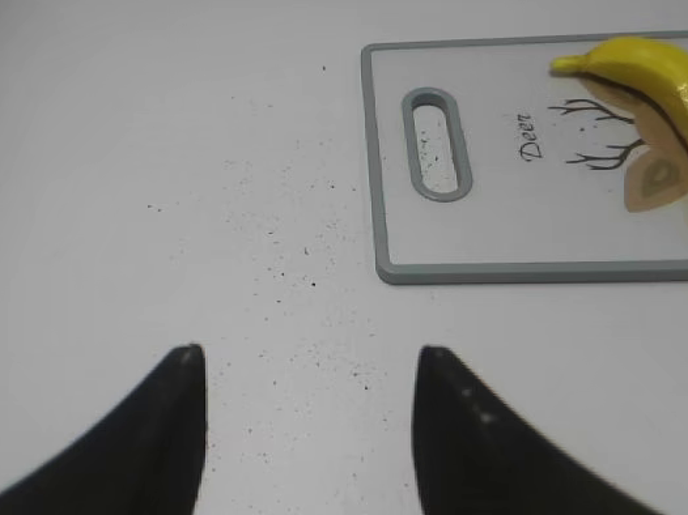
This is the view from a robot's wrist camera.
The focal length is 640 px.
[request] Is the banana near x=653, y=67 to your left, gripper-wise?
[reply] Nope
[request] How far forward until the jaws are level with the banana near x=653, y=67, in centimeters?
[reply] Around 36.4 centimeters forward.
